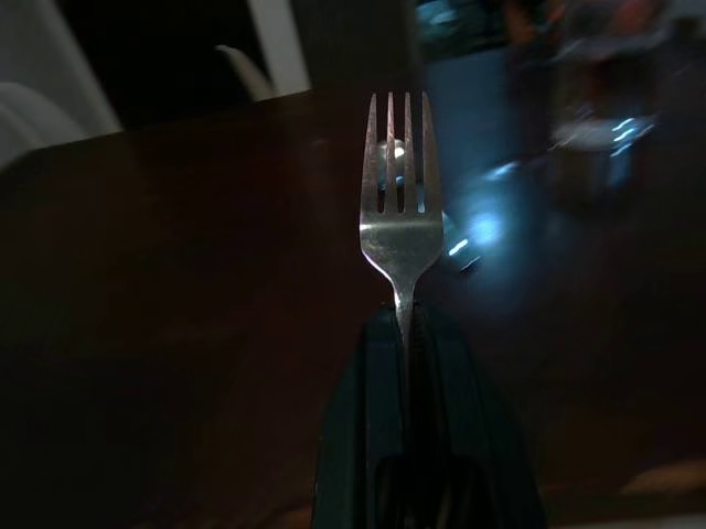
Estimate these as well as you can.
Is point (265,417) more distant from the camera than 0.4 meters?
No.
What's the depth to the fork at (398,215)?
Roughly 0.125 meters.
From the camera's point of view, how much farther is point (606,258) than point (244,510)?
Roughly 0.060 meters.
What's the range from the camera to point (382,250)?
Roughly 0.118 meters.
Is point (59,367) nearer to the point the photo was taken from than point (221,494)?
No.
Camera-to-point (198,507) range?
Roughly 0.204 meters.
